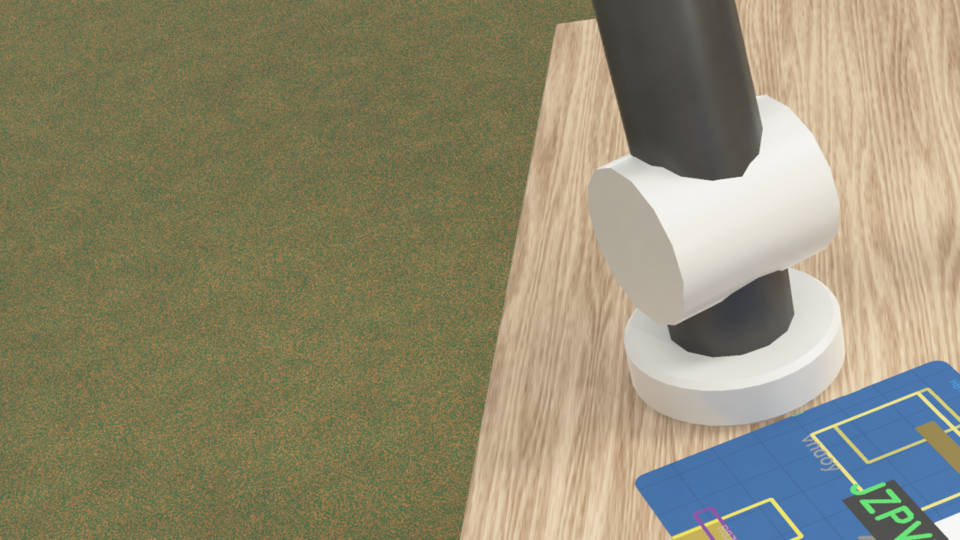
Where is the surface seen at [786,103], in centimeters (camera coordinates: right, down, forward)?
(24.0, -13.1, 150.2)

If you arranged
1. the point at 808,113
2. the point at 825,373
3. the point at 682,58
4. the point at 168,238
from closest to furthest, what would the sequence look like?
1. the point at 682,58
2. the point at 825,373
3. the point at 808,113
4. the point at 168,238

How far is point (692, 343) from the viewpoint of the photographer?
118.5 centimetres

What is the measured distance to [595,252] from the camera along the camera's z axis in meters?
1.377

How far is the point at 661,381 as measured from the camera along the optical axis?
117.9 centimetres

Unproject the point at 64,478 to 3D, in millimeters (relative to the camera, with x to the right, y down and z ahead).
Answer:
(-516, 259, 2383)

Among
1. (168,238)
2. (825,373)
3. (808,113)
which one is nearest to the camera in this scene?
(825,373)

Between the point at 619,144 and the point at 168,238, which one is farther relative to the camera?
the point at 168,238

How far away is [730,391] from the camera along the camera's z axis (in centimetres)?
115.8

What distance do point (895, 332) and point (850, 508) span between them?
0.171 meters

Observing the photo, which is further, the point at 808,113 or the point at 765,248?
the point at 808,113

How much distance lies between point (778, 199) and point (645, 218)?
0.263 ft

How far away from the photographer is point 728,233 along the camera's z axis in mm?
1116

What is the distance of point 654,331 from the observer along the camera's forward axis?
3.994 feet

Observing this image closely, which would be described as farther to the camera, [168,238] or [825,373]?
[168,238]

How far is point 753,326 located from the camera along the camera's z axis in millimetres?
1170

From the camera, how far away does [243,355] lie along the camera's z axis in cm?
253.4

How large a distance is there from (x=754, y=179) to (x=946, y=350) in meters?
0.183

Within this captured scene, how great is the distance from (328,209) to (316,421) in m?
0.522

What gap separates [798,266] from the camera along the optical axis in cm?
130.9

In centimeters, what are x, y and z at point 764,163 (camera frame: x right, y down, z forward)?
(16.7, -6.2, 112.7)

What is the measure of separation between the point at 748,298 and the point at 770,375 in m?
0.048

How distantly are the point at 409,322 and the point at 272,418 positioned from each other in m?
0.236
